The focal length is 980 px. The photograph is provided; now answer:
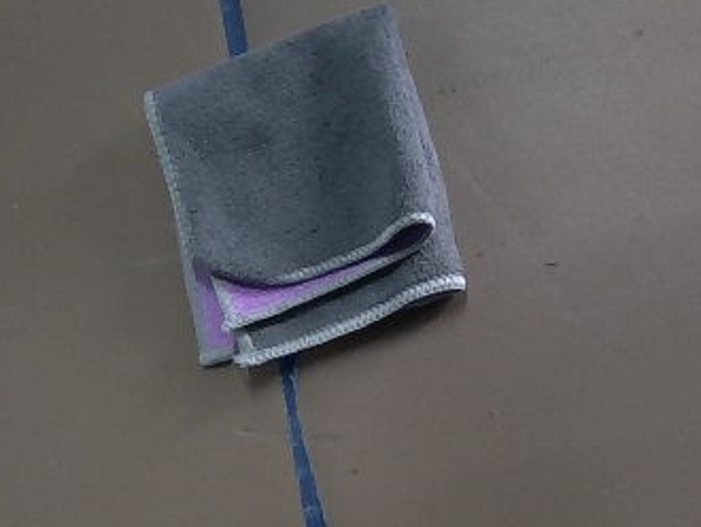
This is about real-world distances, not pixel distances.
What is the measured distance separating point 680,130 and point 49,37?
30.3 cm

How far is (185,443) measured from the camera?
422 mm

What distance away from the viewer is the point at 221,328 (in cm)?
42.2

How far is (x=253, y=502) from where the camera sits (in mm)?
406

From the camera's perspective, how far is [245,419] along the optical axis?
0.418 meters

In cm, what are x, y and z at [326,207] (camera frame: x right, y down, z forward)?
(-1.0, -2.4, 42.2)

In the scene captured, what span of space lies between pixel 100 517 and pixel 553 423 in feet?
0.653

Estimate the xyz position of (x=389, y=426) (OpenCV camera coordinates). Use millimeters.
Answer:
(16, 67, 400)

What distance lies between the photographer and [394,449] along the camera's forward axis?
397 mm

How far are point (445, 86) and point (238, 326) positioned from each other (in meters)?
0.137

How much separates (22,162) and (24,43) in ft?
0.204

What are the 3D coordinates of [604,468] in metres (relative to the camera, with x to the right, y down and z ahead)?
(0.098, 0.079, 0.372)

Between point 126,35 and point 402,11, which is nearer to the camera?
point 402,11

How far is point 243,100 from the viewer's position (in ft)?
1.448

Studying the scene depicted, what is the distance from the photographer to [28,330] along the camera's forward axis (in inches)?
18.06

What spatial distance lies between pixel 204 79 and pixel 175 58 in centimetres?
3.7

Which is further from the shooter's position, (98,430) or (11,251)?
(11,251)

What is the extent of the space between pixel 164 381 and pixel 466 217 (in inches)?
5.90

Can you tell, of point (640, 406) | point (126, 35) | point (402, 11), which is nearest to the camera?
point (640, 406)

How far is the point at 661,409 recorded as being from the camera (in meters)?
0.373

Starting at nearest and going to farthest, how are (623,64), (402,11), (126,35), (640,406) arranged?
(640,406)
(623,64)
(402,11)
(126,35)

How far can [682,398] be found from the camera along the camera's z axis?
1.219 feet

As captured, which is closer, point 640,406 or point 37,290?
point 640,406
